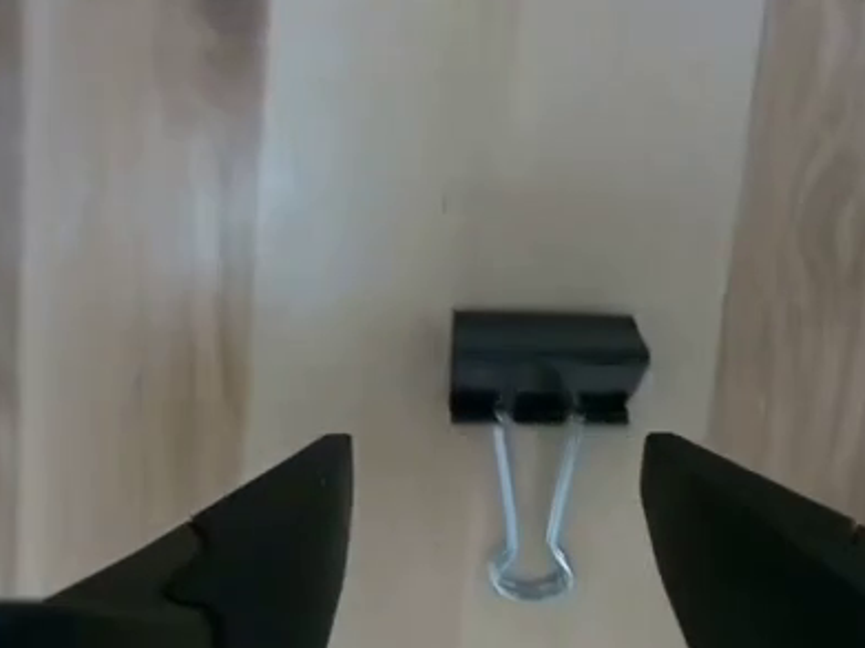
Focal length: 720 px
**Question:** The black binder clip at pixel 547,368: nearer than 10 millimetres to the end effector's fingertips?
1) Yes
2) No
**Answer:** 2) No

